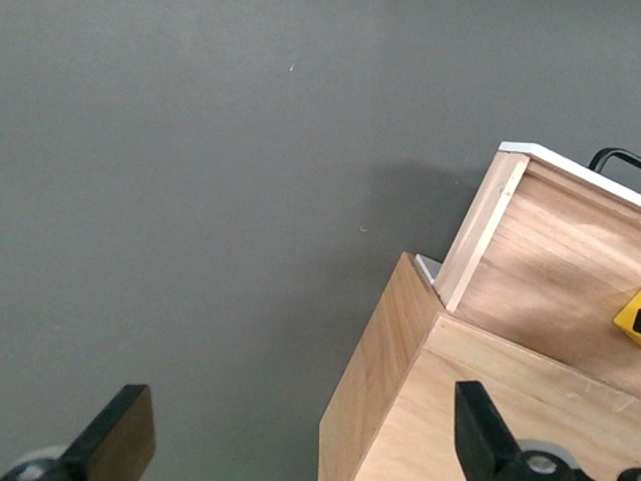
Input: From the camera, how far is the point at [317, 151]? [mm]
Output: 607 millimetres
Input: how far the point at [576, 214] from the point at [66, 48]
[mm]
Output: 578 millimetres
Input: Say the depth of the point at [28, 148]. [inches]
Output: 24.1 inches
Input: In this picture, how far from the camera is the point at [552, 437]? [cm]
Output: 44.9 centimetres
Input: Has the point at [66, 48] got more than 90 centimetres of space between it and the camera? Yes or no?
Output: No
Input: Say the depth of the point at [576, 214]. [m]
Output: 0.494 metres
